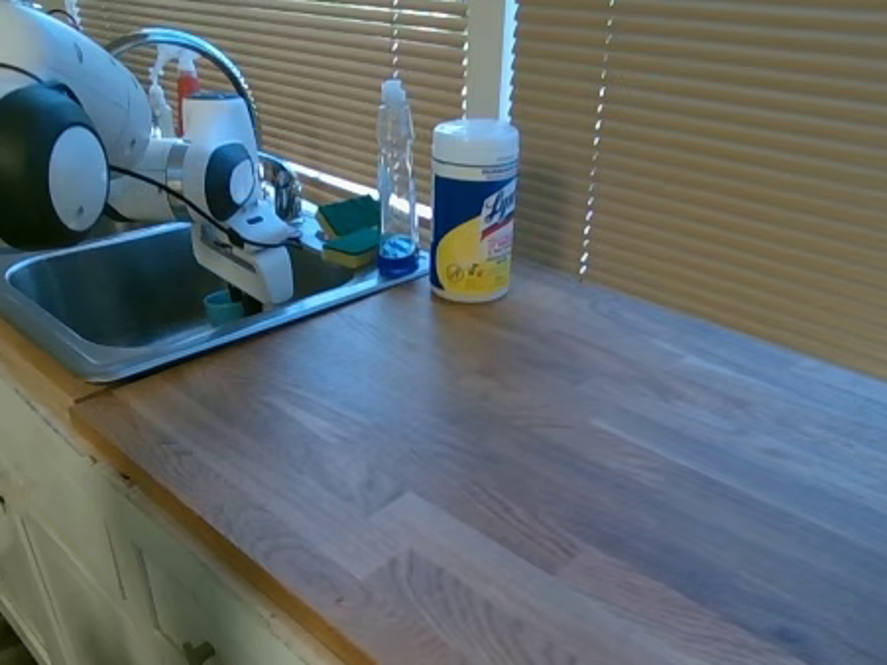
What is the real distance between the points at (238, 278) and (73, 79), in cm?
47.3
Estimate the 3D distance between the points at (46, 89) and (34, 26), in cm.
8.6
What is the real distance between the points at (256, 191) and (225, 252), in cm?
10.6
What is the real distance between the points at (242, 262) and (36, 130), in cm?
54.6
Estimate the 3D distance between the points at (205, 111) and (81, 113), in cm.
40.4
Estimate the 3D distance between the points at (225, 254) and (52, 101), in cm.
55.7
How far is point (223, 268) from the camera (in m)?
1.070
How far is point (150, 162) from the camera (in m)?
0.863
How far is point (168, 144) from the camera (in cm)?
87.0
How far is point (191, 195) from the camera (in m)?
0.864
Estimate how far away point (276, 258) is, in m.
0.985
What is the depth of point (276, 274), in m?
0.990
